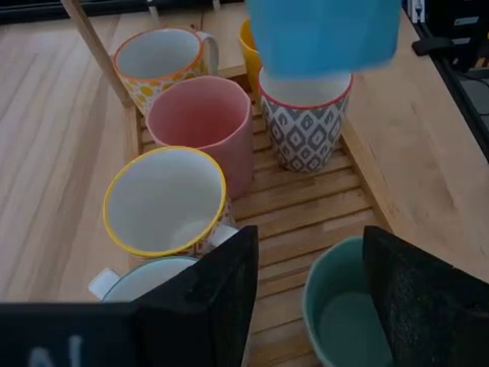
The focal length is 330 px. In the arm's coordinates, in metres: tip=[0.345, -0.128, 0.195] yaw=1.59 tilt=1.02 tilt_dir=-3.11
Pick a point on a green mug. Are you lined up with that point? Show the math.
Green mug: at (339, 314)
Where the gripper would land if it went straight down: (309, 329)
Offset right in the picture ≈ 0.029 m
Offset up in the picture ≈ 0.033 m
Picture right, in the arm's axes = (cos(yaw), sin(yaw)) = (cos(1.59), sin(1.59)) = (-0.019, 1.000)
Picture up, in the arm's axes = (-sin(yaw), cos(yaw)) = (-1.000, -0.019)
Move = offset right × picture right + offset up × picture up = 0.029 × (-0.019, 1.000) + 0.033 × (-1.000, -0.019) = (-0.034, 0.028) m
Target = tip + move = (0.345, -0.128) + (-0.034, 0.028) = (0.311, -0.100) m
Length of the move = √((-0.034)² + 0.028²) = 0.044 m
Lined up (within 0.02 m)? 0.044 ≥ 0.02, so no
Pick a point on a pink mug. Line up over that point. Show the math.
Pink mug: at (199, 116)
Where the gripper would land if it went straight down: (309, 329)
Offset right in the picture ≈ -0.100 m
Offset up in the picture ≈ 0.207 m
Picture right, in the arm's axes = (cos(yaw), sin(yaw)) = (cos(1.59), sin(1.59)) = (-0.019, 1.000)
Picture up, in the arm's axes = (-sin(yaw), cos(yaw)) = (-1.000, -0.019)
Move = offset right × picture right + offset up × picture up = -0.100 × (-0.019, 1.000) + 0.207 × (-1.000, -0.019) = (-0.205, -0.104) m
Target = tip + move = (0.345, -0.128) + (-0.205, -0.104) = (0.140, -0.232) m
Length of the move = √((-0.205)² + (-0.104)²) = 0.230 m
Lined up to begin with (within 0.02 m)? 0.230 ≥ 0.02, so no
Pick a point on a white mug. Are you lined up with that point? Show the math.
White mug: at (167, 218)
Where the gripper would land if it went straight down: (309, 329)
Offset right in the picture ≈ -0.120 m
Offset up in the picture ≈ 0.106 m
Picture right, in the arm's axes = (cos(yaw), sin(yaw)) = (cos(1.59), sin(1.59)) = (-0.019, 1.000)
Picture up, in the arm's axes = (-sin(yaw), cos(yaw)) = (-1.000, -0.019)
Move = offset right × picture right + offset up × picture up = -0.120 × (-0.019, 1.000) + 0.106 × (-1.000, -0.019) = (-0.104, -0.122) m
Target = tip + move = (0.345, -0.128) + (-0.104, -0.122) = (0.241, -0.250) m
Length of the move = √((-0.104)² + (-0.122)²) = 0.160 m
Lined up (within 0.02 m)? 0.160 ≥ 0.02, so no
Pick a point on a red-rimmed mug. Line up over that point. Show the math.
Red-rimmed mug: at (306, 102)
Where the gripper would land if it went straight down: (309, 329)
Offset right in the picture ≈ 0.004 m
Offset up in the picture ≈ 0.174 m
Picture right, in the arm's axes = (cos(yaw), sin(yaw)) = (cos(1.59), sin(1.59)) = (-0.019, 1.000)
Picture up, in the arm's axes = (-sin(yaw), cos(yaw)) = (-1.000, -0.019)
Move = offset right × picture right + offset up × picture up = 0.004 × (-0.019, 1.000) + 0.174 × (-1.000, -0.019) = (-0.174, 0.001) m
Target = tip + move = (0.345, -0.128) + (-0.174, 0.001) = (0.171, -0.127) m
Length of the move = √((-0.174)² + 0.001²) = 0.174 m
Lined up to begin with (within 0.02 m)? 0.174 ≥ 0.02, so no
